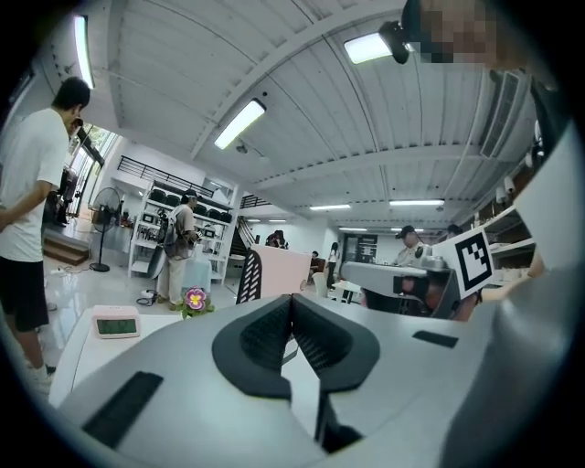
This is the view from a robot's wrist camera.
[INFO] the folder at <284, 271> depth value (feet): 1.3
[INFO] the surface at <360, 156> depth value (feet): 6.8
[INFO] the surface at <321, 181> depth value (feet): 10.7
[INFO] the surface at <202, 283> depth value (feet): 6.4
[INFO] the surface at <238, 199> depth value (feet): 11.9
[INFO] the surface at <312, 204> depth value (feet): 15.9
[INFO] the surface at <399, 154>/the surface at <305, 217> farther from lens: surface at <305, 217>
